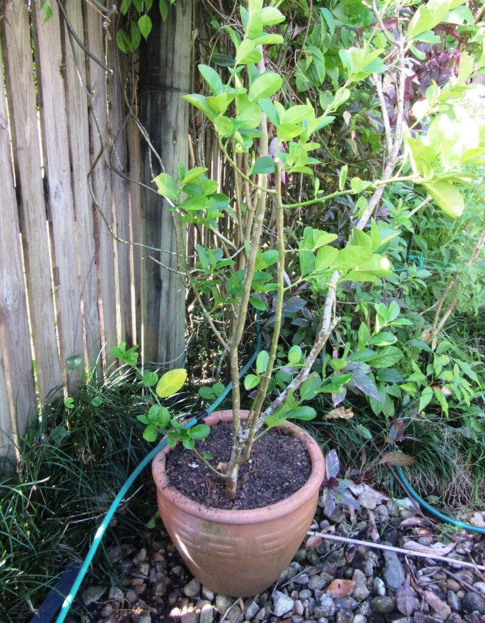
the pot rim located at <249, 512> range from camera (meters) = 1.41
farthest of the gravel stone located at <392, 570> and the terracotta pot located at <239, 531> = gravel stone
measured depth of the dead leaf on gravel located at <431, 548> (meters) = 1.78
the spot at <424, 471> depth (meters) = 2.01
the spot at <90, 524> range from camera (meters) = 1.65
